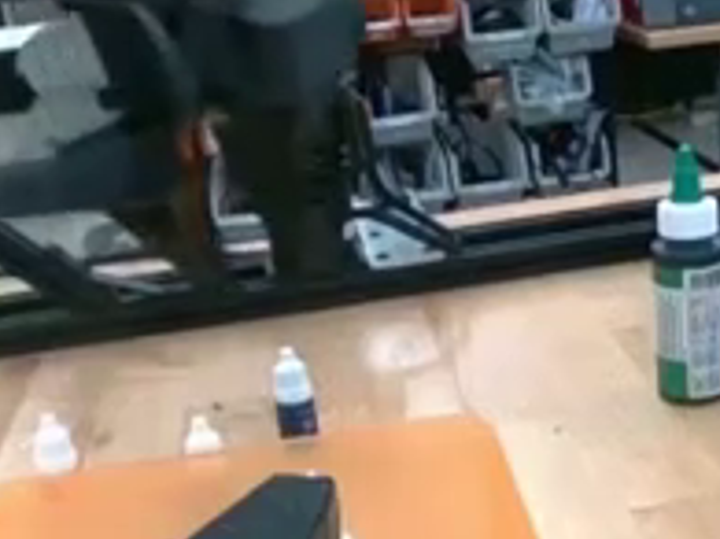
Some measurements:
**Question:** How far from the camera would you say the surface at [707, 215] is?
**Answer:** 52.9 centimetres

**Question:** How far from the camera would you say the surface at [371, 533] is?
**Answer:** 48.4 centimetres

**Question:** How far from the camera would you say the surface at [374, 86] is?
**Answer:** 241.9 centimetres

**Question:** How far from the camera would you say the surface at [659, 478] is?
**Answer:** 49.5 centimetres

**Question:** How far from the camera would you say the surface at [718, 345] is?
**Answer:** 54.5 centimetres

